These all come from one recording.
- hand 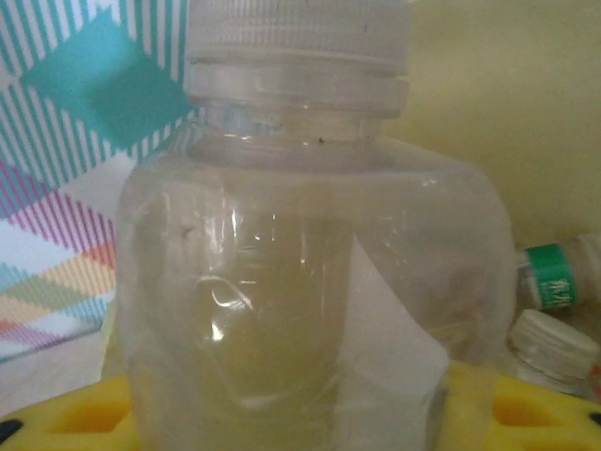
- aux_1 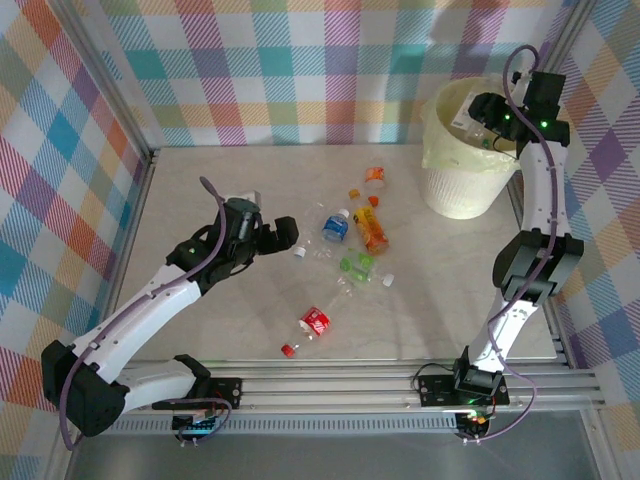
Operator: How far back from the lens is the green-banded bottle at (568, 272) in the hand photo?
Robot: Approximately 23.0 centimetres
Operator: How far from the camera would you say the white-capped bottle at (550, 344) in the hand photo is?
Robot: Approximately 21.5 centimetres
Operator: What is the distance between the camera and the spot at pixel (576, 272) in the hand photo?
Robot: Approximately 22.8 centimetres
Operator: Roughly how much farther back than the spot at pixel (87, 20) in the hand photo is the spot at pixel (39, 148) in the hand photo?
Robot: Approximately 8.0 centimetres
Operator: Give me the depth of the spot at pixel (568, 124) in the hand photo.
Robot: Approximately 18.2 centimetres
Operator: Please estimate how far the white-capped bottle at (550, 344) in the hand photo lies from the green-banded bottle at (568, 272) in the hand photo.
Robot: Approximately 4.5 centimetres
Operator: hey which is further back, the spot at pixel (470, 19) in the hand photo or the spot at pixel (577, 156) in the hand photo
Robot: The spot at pixel (577, 156) in the hand photo
